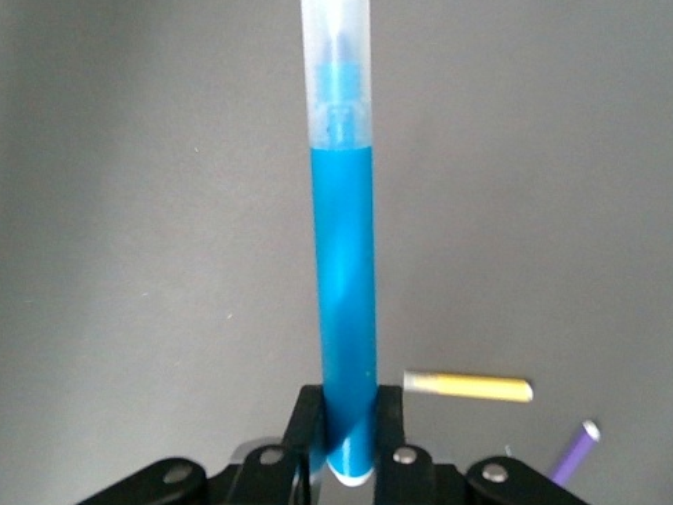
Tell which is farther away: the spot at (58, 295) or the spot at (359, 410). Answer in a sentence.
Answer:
Comparing the spot at (359, 410) and the spot at (58, 295), the more distant object is the spot at (58, 295).
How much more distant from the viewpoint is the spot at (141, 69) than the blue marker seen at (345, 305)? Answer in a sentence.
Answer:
The depth of the spot at (141, 69) exceeds that of the blue marker seen at (345, 305) by 28.0 cm.
